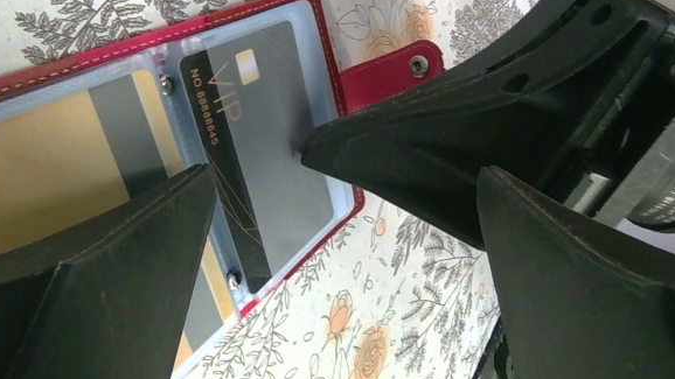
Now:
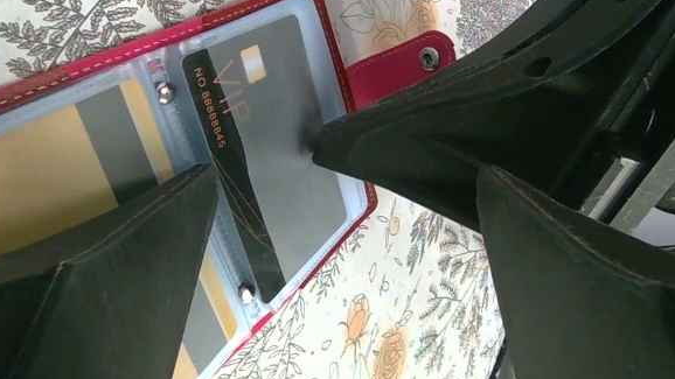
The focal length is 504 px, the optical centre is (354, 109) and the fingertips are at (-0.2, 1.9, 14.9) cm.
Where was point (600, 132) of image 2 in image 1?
[574, 148]
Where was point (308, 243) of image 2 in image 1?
[295, 238]
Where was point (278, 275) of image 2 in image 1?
[264, 267]
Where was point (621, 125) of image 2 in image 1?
[594, 142]
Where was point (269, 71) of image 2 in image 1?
[262, 74]
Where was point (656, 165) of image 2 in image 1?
[624, 181]
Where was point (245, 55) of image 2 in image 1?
[240, 58]
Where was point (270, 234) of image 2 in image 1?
[259, 229]
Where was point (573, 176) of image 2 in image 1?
[548, 188]
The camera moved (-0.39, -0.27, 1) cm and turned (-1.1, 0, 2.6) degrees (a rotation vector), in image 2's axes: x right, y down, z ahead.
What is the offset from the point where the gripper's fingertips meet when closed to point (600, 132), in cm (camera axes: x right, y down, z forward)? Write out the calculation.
Match in image 1: (574, 148)
Lens distortion: small
Without the rotation = (574, 148) rotated by (1.1, 0, -2.6) degrees = (575, 128)
Disparity in x = 575 - 600 = -25 px
Pixels from centre = 575 - 354 = 221 px
Depth = (focal length * move right - pixels from centre * move ahead) / disparity = (504 * (-0.39) - 221 * 1) / (-25) = (-196.56 - 221) / (-25) = -417.56 / (-25) = 16.7 cm
Right of the camera = (x - centre x) * depth / focal length = (600 - 354) * 16.7 / 504 = 8.2 cm
Down from the camera = (y - centre y) * depth / focal length = (132 - 109) * 16.7 / 504 = 0.8 cm
Offset = (right, down, depth) - fingertips = (8.2, 0.8, 16.7) - (-0.2, 1.9, 14.9) = (8.4, -1.1, 1.8) cm
Between the fingers? no
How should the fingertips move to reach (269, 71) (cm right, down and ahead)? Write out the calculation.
Match in image 1: (262, 74)
Lens distortion: small
Without the rotation = (262, 74) rotated by (1.1, 0, -2.6) degrees = (260, 68)
Disparity in x = 260 - 269 = -9 px, too small to triangulate
Estimated depth ~ 16.9 cm
Right of the camera = (x - centre x) * depth / focal length = (269 - 354) * 16.9 / 504 = -2.9 cm
Down from the camera = (y - centre y) * depth / focal length = (71 - 109) * 16.9 / 504 = -1.3 cm
Offset = (right, down, depth) - fingertips = (-2.9, -1.3, 16.9) - (-0.2, 1.9, 14.9) = (-2.7, -3.2, 2.0) cm
Between the fingers? no
